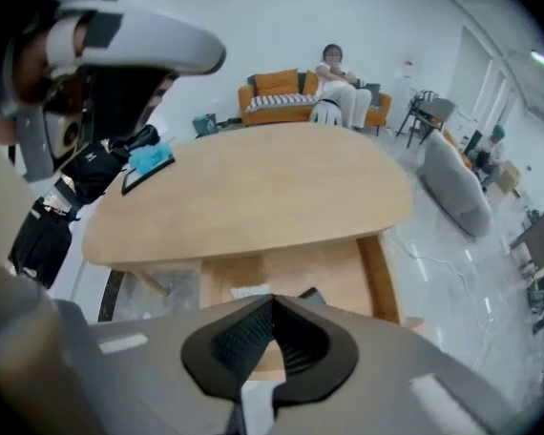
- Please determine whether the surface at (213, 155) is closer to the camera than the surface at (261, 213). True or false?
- false
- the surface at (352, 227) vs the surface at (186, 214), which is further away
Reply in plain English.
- The surface at (186, 214) is farther.
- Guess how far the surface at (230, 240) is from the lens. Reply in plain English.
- I'd estimate 0.213 meters.
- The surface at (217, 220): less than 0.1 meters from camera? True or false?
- false
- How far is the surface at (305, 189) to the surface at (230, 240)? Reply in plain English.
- approx 0.166 meters
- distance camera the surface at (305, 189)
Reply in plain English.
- About 0.269 meters from the camera.
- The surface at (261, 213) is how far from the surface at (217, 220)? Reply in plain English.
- Just about 0.077 meters.
